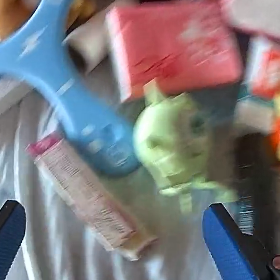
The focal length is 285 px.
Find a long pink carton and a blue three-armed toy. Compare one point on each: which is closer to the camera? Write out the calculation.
Long pink carton: pixel (94, 198), depth ~ 21.7 cm
Blue three-armed toy: pixel (45, 58), depth ~ 26.3 cm
Compare the depths: 21.7 < 26.3
Closer to the camera: long pink carton
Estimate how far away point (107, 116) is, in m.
0.250
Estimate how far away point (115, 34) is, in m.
0.249
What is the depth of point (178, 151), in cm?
20.3
